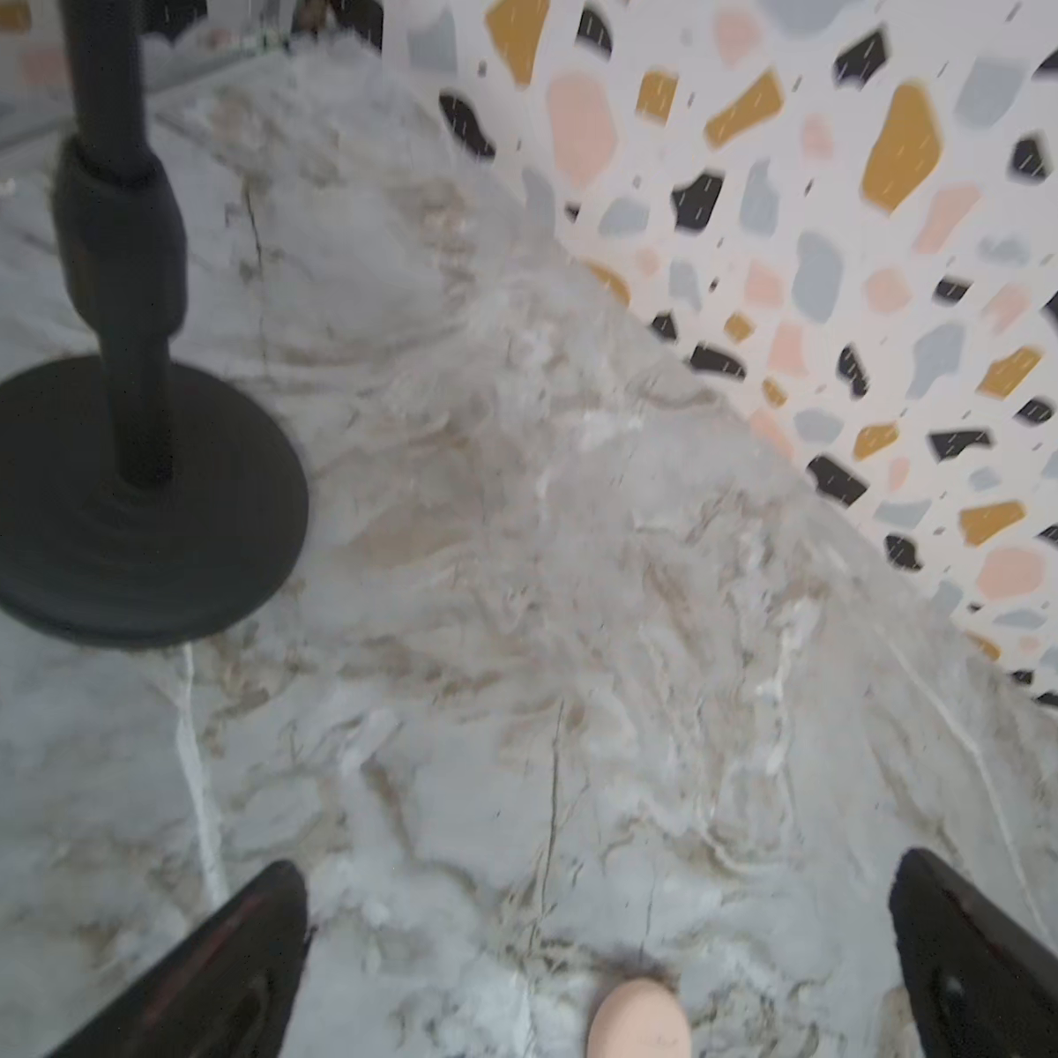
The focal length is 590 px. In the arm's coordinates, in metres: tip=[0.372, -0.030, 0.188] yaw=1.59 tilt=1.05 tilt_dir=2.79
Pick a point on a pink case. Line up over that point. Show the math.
Pink case: at (640, 1016)
Going straight down, the gripper lands at: (340, 897)
Gap right in the picture ≈ 0.139 m
Gap up in the picture ≈ -0.048 m
Picture right, in the arm's axes = (cos(yaw), sin(yaw)) = (cos(1.59), sin(1.59)) = (-0.019, 1.000)
Picture up, in the arm's axes = (-sin(yaw), cos(yaw)) = (-1.000, -0.019)
Move = gap right × picture right + gap up × picture up = 0.139 × (-0.019, 1.000) + (-0.048) × (-1.000, -0.019) = (0.045, 0.140) m
Target = tip + move = (0.372, -0.030) + (0.045, 0.140) = (0.417, 0.110) m
Length of the move = √(0.045² + 0.140²) = 0.147 m
Lined up already (within 0.02 m)? 0.147 ≥ 0.02, so no
